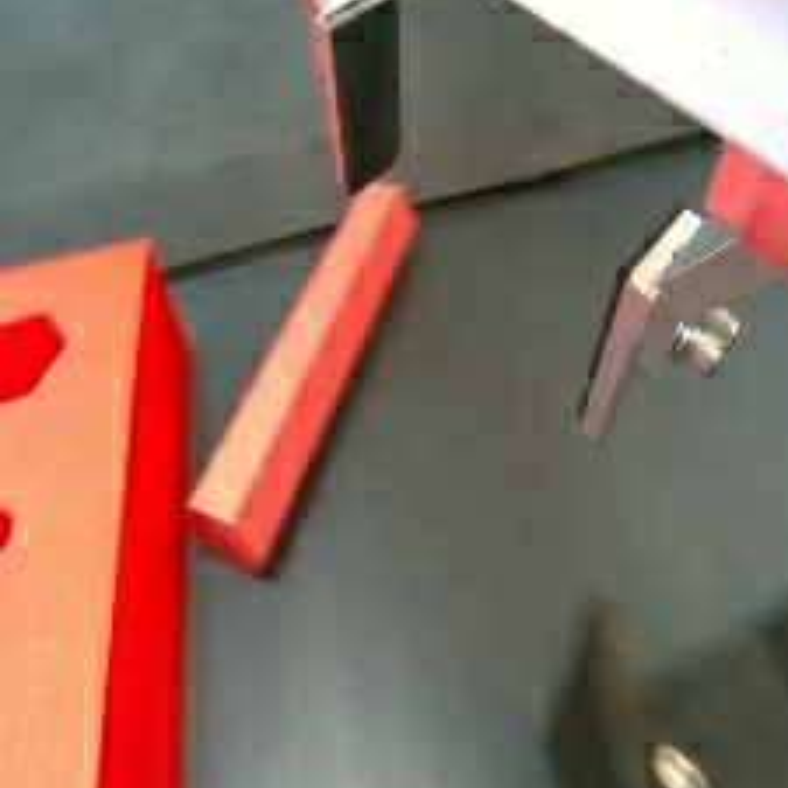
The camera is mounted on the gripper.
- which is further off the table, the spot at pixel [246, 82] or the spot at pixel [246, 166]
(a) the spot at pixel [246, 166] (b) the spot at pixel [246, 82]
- b
